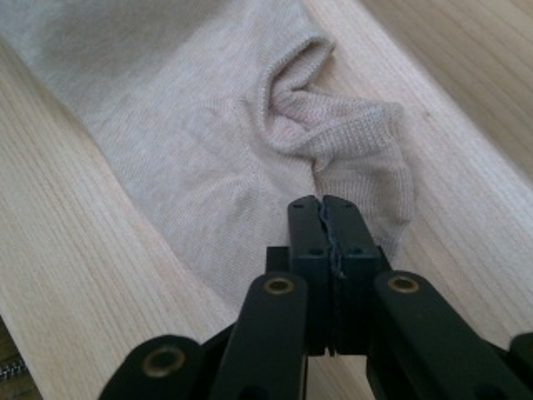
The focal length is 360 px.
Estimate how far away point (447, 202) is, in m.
0.115
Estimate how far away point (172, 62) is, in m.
0.133
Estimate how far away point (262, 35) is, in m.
0.126
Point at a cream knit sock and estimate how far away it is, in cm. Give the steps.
Position in the image: (182, 77)
Opposite edges: (119, 177), (310, 22)
Size in the image = sqrt((310 - 119)**2 + (177 - 22)**2) = 246 px
Physical size ~ 8.6 cm
Depth = focal length * physical size / size in the image = 360 * 8.6 / 246 = 12.6 cm
